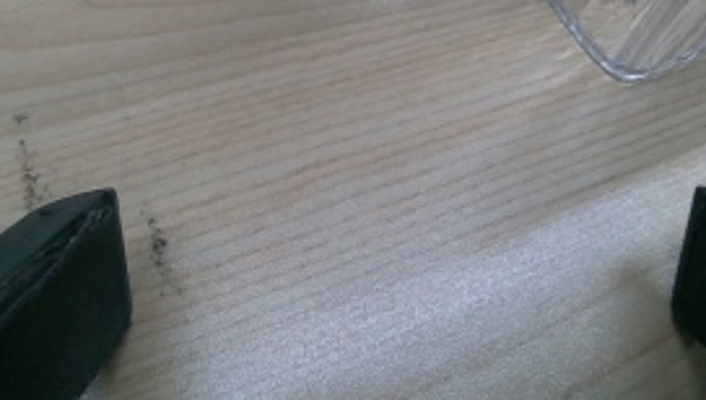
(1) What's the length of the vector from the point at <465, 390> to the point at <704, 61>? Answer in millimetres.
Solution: The distance is about 94 millimetres.
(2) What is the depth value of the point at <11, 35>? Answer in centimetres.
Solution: About 12.4 centimetres.
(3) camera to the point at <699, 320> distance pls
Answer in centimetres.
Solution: Approximately 9.4 centimetres.
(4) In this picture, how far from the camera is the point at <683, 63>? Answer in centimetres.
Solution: The depth is 12.9 centimetres.
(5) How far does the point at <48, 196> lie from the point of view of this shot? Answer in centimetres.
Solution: Roughly 11.0 centimetres from the viewpoint.
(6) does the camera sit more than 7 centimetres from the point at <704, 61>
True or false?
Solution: True.
